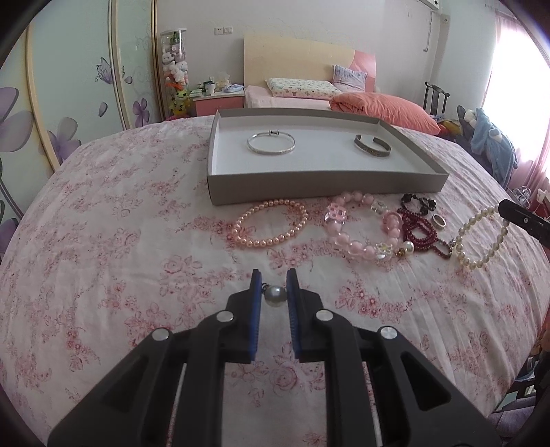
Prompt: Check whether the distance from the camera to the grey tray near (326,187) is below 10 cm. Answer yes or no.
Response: No

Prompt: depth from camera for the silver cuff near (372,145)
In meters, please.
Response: 0.321 m

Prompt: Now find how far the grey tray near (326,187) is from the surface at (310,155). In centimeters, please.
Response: 9.0 cm

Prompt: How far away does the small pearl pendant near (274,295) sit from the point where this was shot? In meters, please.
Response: 0.120 m

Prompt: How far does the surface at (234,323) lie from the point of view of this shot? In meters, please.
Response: 0.075 m

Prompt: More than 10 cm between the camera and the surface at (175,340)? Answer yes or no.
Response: No

